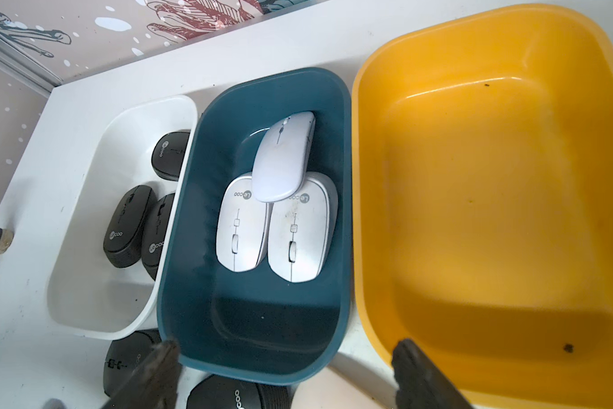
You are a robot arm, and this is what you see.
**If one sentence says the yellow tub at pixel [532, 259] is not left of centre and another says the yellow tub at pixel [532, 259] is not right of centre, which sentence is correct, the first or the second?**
the first

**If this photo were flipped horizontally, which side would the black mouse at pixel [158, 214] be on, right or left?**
right

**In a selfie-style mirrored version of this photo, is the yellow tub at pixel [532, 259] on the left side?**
yes

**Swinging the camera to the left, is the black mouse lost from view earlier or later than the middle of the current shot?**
later

